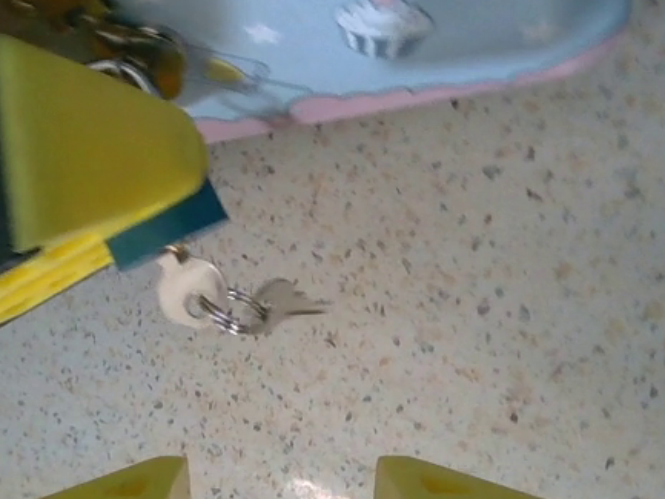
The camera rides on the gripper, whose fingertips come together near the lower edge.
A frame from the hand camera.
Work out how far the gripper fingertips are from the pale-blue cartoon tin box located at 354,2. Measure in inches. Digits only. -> 3.1
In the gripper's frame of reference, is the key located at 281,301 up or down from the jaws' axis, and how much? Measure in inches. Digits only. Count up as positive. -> -0.9
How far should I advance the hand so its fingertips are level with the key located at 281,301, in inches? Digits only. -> 3.8
